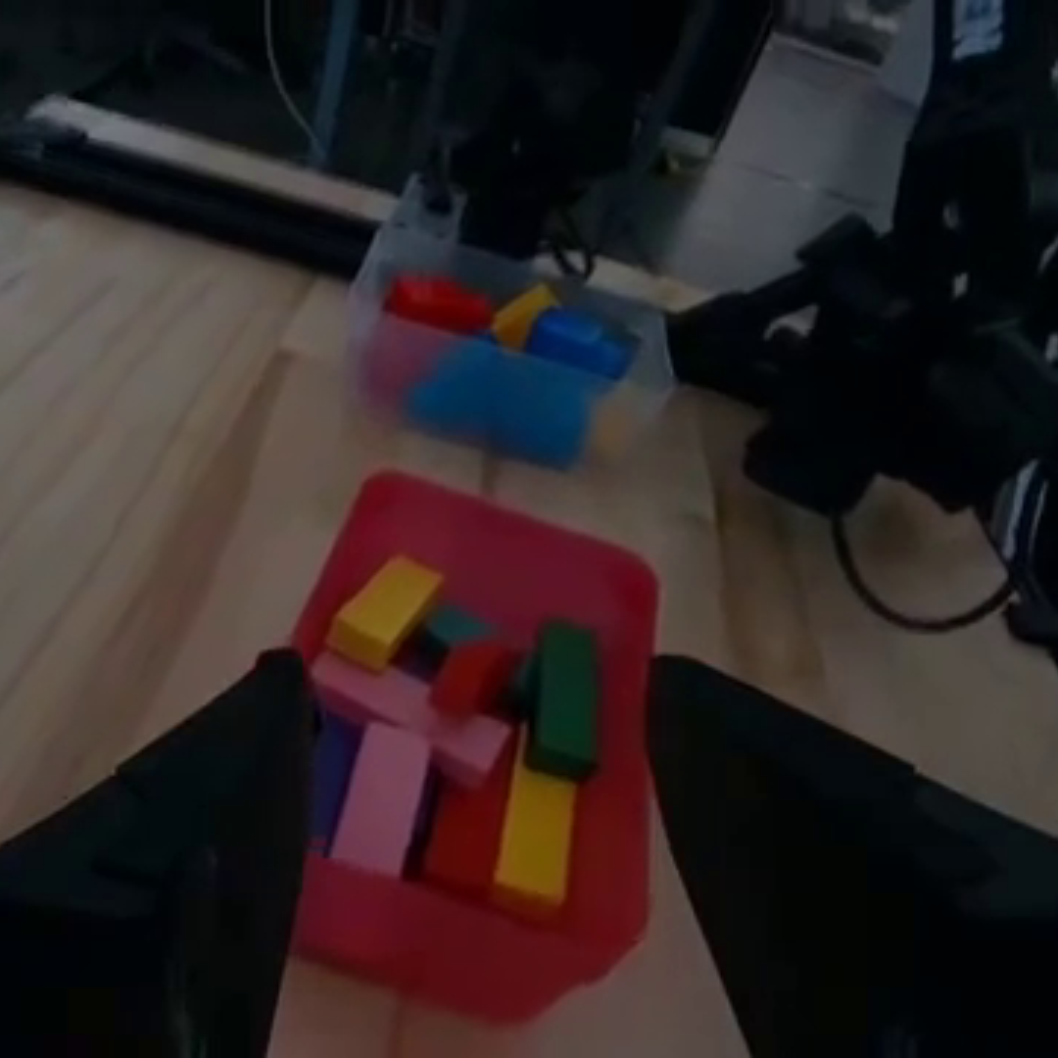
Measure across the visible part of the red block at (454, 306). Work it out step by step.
Physical span ≈ 6.1 cm
Edge pixels: (391, 291), (491, 316)
Span in pixels = √((491 - 391)² + (316 - 291)²) = 103 px
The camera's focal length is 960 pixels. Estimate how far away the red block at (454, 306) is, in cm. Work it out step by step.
Depth = focal length · physical span / span in pixels = 960 · 6.1 / 103 = 56.9 cm
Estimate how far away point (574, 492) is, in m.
0.54
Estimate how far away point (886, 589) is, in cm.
54.0
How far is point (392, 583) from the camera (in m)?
0.39
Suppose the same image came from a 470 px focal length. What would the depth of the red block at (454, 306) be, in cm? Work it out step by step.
Depth = focal length · physical span / span in pixels = 470 · 6.1 / 103 = 27.8 cm
